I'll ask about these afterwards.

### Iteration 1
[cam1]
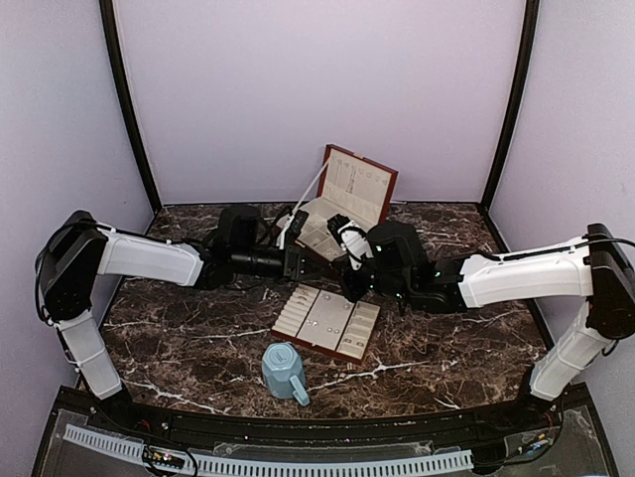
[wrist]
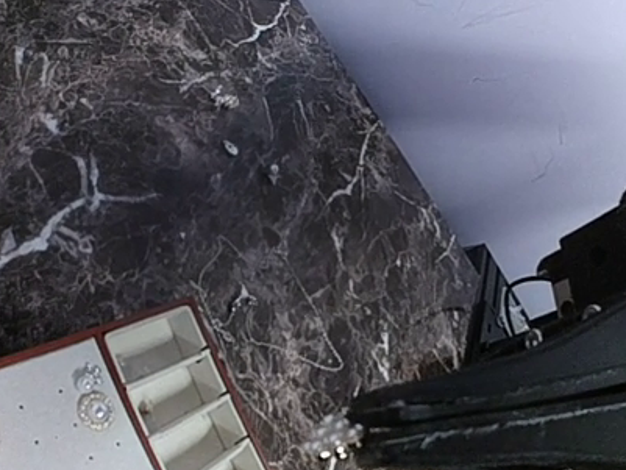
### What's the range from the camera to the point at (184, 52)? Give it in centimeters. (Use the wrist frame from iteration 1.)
37.4 cm.


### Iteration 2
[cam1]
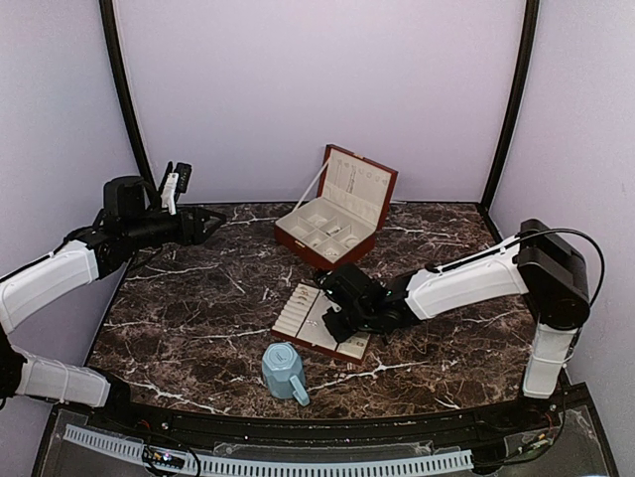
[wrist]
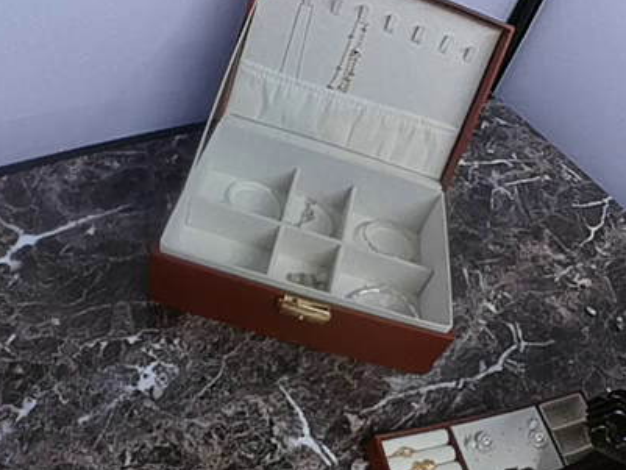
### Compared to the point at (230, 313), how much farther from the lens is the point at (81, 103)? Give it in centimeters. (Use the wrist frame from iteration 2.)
It's 8.0 cm farther away.


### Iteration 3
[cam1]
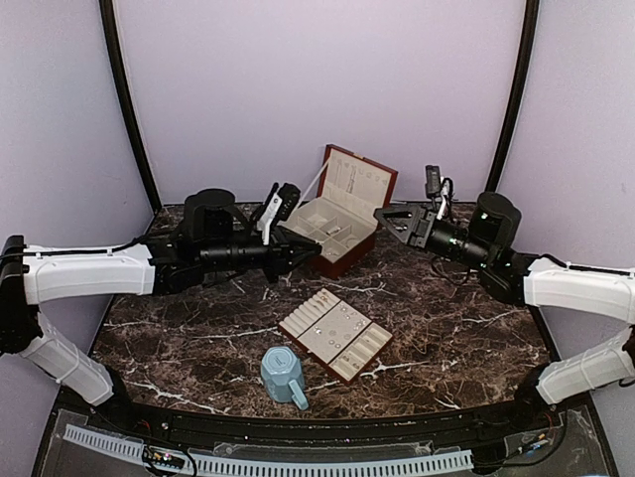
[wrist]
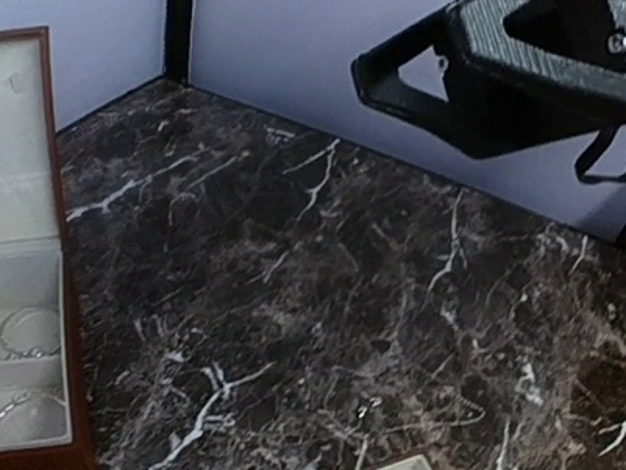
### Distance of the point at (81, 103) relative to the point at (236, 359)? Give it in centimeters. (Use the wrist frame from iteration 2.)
Estimated: 28.9 cm.

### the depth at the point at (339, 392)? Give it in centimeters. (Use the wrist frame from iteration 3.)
The point at (339, 392) sits about 40.3 cm away.

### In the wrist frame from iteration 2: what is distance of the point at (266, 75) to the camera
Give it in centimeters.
48.0 cm or so.

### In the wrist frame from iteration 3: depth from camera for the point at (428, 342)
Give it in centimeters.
Depth: 45.2 cm.

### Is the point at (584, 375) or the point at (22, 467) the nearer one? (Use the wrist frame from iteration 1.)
The point at (584, 375) is in front.

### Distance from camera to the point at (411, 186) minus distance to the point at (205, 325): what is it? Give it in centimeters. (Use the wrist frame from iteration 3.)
19.8 cm.

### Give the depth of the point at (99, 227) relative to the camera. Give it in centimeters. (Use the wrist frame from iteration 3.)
I'd estimate 50.5 cm.

